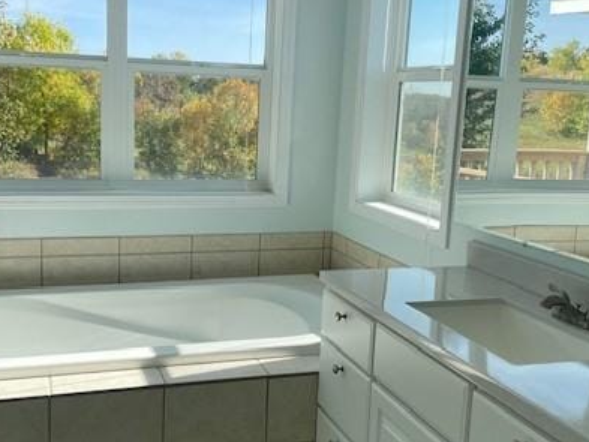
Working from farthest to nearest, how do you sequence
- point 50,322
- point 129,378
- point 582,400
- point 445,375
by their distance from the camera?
point 50,322, point 129,378, point 445,375, point 582,400

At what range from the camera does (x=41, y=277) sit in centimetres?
317

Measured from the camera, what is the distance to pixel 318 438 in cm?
244

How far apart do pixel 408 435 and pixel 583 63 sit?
113 centimetres

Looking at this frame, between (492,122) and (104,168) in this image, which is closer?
(492,122)

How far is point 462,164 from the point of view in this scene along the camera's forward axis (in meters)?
2.60

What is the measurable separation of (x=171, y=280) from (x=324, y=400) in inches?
48.5

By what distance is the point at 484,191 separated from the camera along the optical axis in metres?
2.49

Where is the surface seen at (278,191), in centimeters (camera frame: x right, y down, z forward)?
(-8, -14, 352)

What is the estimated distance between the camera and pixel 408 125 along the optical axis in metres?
3.14

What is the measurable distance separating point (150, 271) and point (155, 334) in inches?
12.3

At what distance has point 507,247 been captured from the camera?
7.77ft

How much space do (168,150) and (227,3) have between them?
73 centimetres

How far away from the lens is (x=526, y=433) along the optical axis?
1438mm

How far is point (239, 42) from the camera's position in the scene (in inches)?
135

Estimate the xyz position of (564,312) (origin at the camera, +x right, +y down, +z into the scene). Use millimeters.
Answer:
(706, 240, 1953)

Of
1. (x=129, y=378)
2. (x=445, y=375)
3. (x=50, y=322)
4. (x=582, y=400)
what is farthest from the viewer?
(x=50, y=322)

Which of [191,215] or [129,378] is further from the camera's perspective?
[191,215]

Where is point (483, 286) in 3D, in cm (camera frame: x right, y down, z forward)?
(59, 21, 230)

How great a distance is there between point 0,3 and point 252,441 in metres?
2.08

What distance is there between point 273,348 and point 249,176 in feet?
4.05

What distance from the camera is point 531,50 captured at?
7.50 ft

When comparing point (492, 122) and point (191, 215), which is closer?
point (492, 122)
